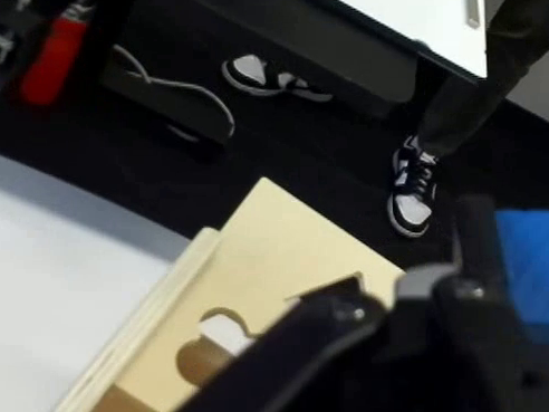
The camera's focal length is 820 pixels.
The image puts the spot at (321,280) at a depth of 0.369 m.
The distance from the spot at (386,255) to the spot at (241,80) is 0.515 m.
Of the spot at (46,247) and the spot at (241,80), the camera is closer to the spot at (46,247).
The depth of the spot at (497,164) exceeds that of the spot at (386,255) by 0.440 m.
